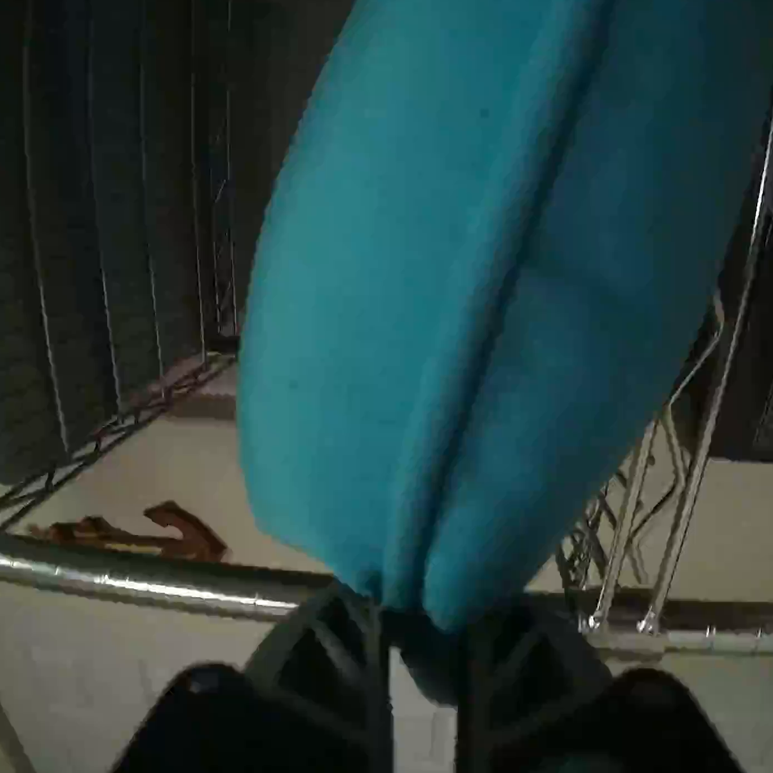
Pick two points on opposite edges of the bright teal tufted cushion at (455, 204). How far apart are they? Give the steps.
True size ≈ 7.2 cm
Edges: (290, 149), (711, 289)
Apparent size = √((711 - 290)² + (289 - 149)²) = 444 px
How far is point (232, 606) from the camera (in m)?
0.240
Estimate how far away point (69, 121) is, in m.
0.340
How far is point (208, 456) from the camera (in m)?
0.788
